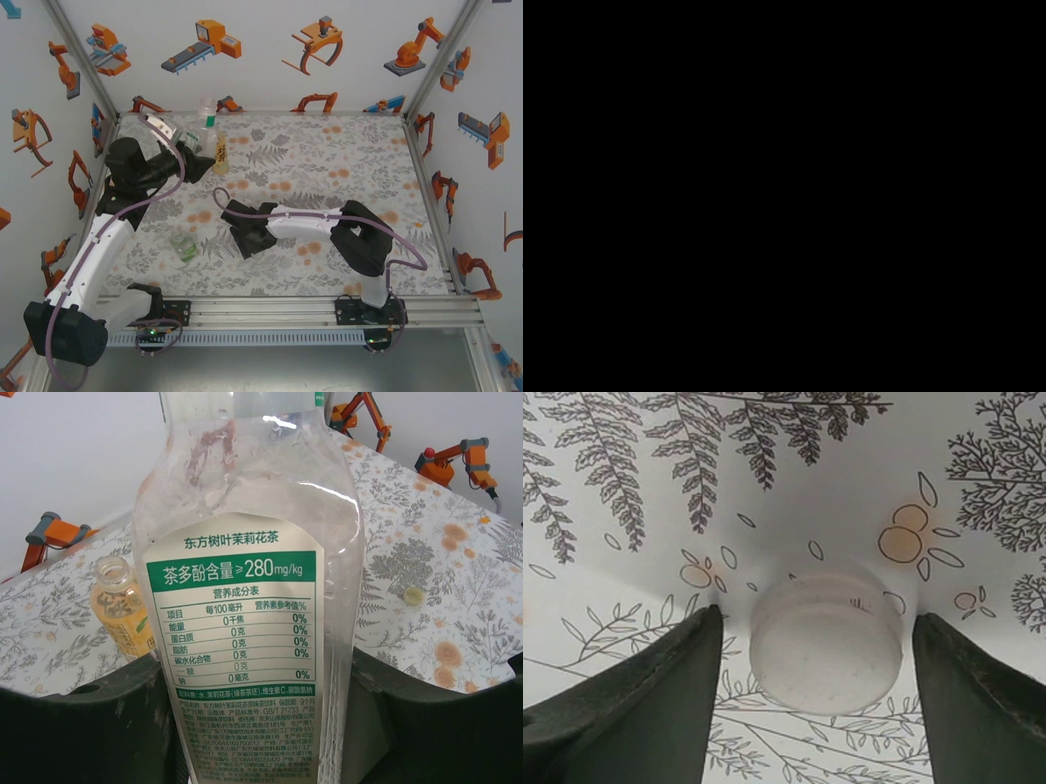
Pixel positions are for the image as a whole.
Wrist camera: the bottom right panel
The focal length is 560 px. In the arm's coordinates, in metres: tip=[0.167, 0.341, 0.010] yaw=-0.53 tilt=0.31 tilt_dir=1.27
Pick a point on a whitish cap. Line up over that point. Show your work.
Whitish cap: pixel (828, 643)
Spot straight below the gripper: (815, 621)
Gap right in the picture ≈ 0.004 m
Gap up in the picture ≈ 0.003 m
Picture right, in the arm's axes = (cos(yaw), sin(yaw)) = (cos(-0.53), sin(-0.53)) = (0.863, -0.506)
Picture up, in the arm's axes = (-sin(yaw), cos(yaw)) = (0.506, 0.863)
Move = gap right × picture right + gap up × picture up = 0.004 × (0.863, -0.506) + 0.003 × (0.506, 0.863) = (0.005, 0.001) m
New position = tip + move = (0.167, 0.341) + (0.005, 0.001) = (0.172, 0.342) m
Length of the move = √(0.005² + 0.001²) = 0.005 m
Already lined up (within 0.02 m)? 0.005 < 0.02, so yes
